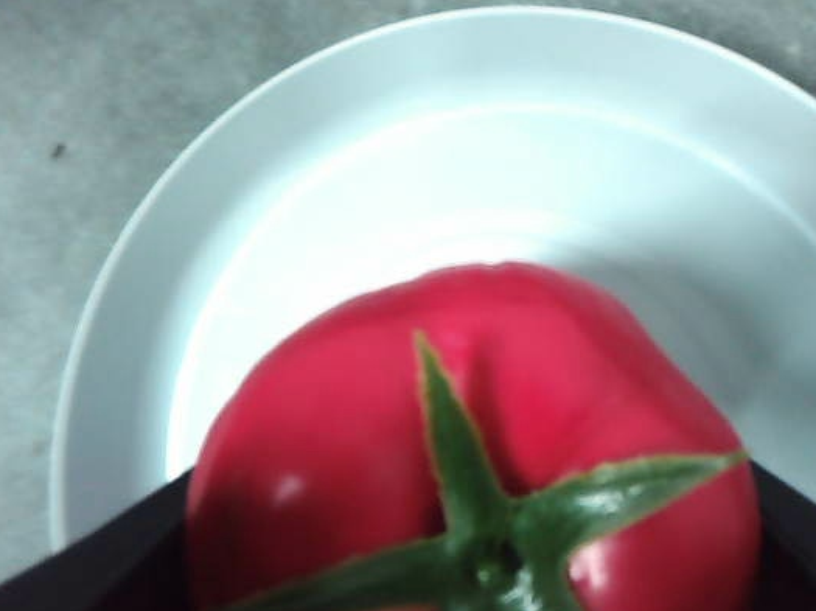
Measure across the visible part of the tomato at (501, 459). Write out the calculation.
Actual span ≈ 6.0 cm
Endpoints: (199, 459), (740, 459)
Apparent span = 740 − 199 = 541 px
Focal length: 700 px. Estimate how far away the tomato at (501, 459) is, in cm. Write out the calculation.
Distance = focal length × actual span / apparent span = 700 × 6.0 / 541 = 7.8 cm
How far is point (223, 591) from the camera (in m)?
0.071
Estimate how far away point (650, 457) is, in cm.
7.1
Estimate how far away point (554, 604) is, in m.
0.066
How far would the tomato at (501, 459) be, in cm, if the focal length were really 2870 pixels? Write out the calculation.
Distance = focal length × actual span / apparent span = 2870 × 6.0 / 541 = 31.8 cm
